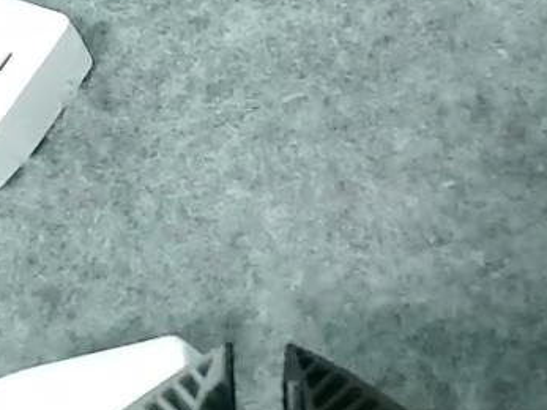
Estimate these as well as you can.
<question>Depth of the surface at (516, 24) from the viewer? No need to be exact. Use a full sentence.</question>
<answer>Seen from the camera, the surface at (516, 24) lies at a depth of 20 cm.</answer>
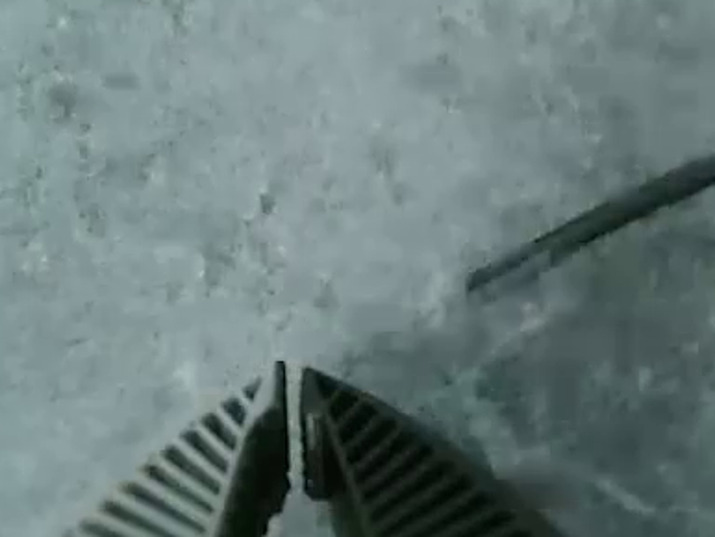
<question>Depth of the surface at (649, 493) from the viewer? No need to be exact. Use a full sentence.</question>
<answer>Seen from the camera, the surface at (649, 493) lies at a depth of 15 cm.</answer>
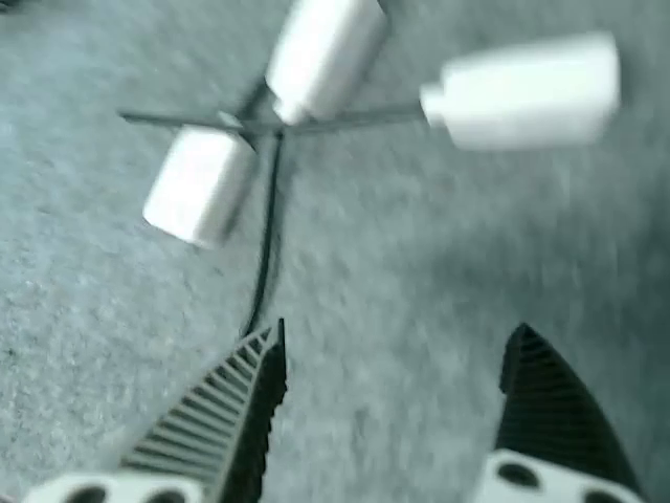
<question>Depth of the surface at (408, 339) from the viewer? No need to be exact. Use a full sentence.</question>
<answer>Seen from the camera, the surface at (408, 339) lies at a depth of 18 cm.</answer>
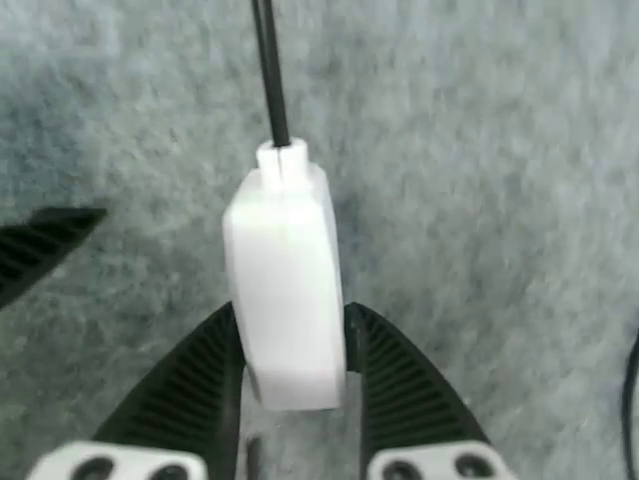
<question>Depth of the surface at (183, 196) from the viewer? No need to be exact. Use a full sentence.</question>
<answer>Seen from the camera, the surface at (183, 196) lies at a depth of 14 cm.</answer>
